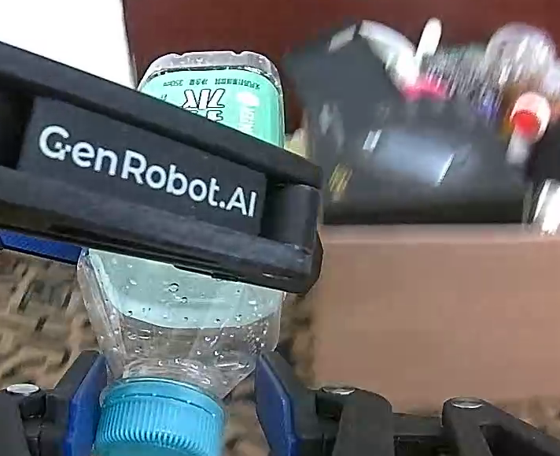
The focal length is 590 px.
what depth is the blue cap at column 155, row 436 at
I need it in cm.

10.7 centimeters.

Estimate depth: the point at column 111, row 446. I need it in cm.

10.7 centimeters.

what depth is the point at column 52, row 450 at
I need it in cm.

9.0 centimeters.

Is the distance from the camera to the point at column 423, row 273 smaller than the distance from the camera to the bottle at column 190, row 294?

No.

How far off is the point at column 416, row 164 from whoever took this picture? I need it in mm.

248 millimeters.

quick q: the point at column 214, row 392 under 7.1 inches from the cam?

Yes.

